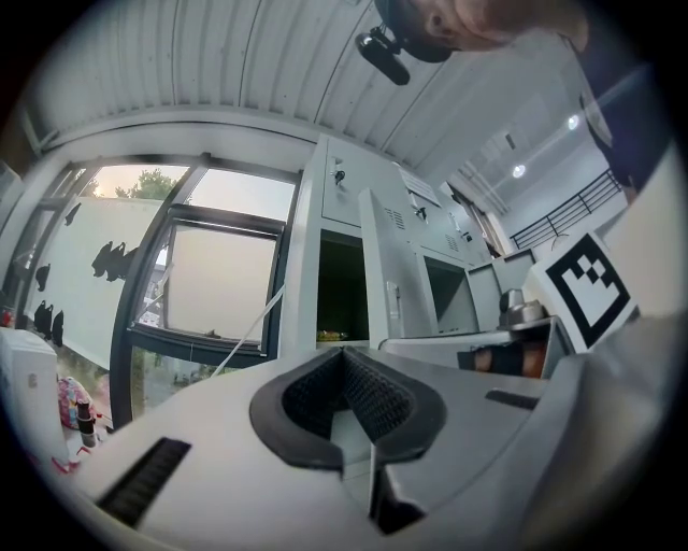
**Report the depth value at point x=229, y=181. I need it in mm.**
I'd estimate 1156 millimeters.

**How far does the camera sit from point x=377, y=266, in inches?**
About 6.8 inches from the camera.

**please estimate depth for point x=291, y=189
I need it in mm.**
Its depth is about 1373 millimeters.

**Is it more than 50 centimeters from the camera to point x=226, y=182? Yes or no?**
yes

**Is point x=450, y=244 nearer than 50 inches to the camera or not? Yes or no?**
yes

